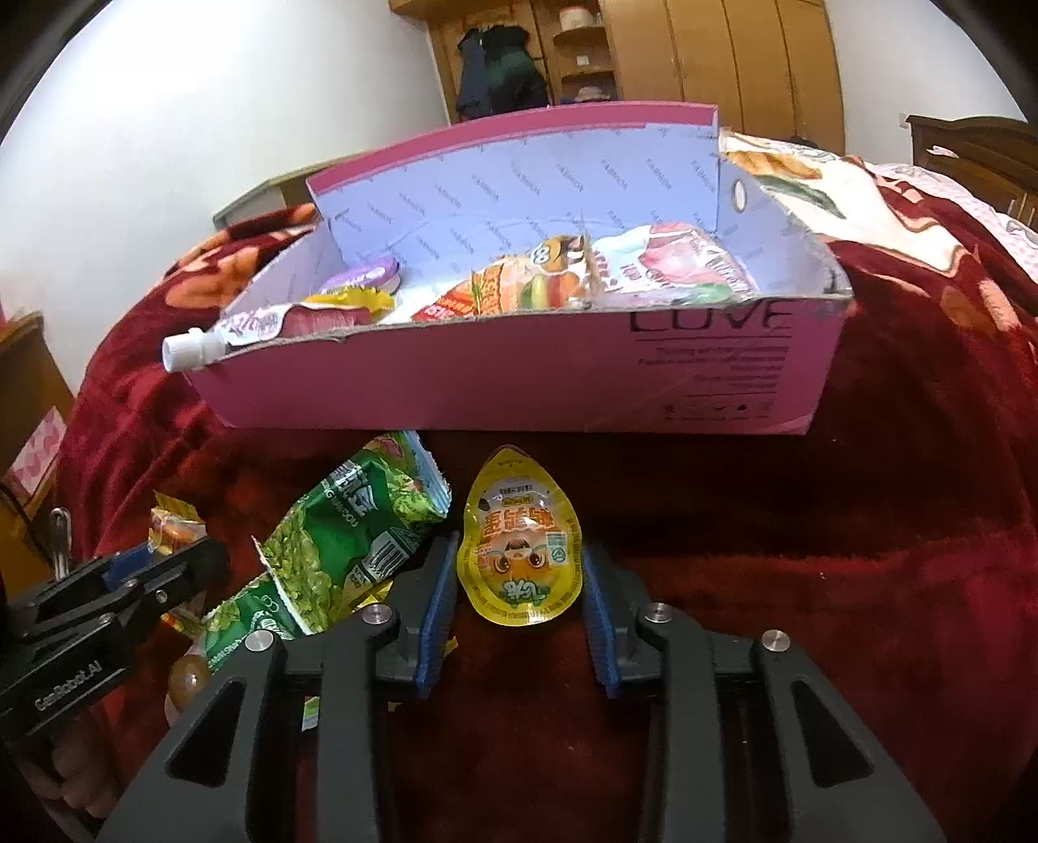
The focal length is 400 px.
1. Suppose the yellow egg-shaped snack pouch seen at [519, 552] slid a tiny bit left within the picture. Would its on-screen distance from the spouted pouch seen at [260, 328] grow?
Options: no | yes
no
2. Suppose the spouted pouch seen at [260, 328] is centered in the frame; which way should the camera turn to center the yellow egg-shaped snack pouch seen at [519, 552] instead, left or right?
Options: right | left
right
